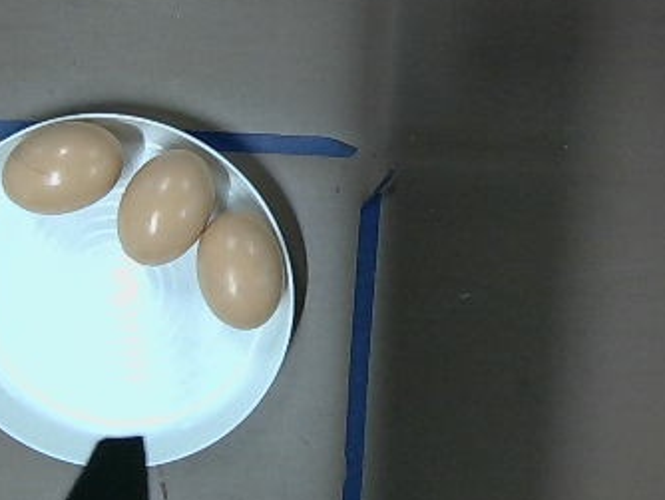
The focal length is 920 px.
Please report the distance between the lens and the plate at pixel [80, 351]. 473 mm.
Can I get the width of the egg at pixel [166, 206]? 55 mm.
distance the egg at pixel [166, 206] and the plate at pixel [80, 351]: 107 mm.
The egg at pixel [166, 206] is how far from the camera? 421 mm.
